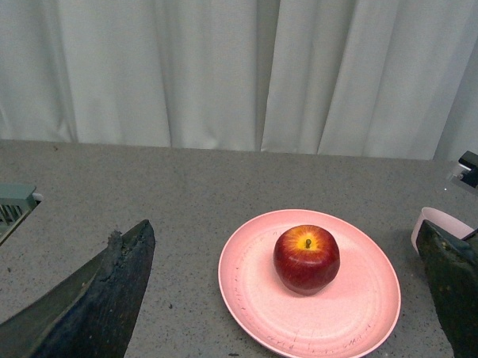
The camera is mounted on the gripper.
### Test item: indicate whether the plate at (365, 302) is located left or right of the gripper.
Right, no doubt.

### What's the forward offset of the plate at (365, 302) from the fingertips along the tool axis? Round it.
About 18 centimeters.

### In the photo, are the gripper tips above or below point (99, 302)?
In the photo, the gripper tips are above point (99, 302).

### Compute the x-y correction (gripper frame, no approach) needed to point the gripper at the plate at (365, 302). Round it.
Move the gripper 13 centimeters right and 27 centimeters down.

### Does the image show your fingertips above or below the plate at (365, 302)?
The fingertips appear above the plate at (365, 302) in the image.

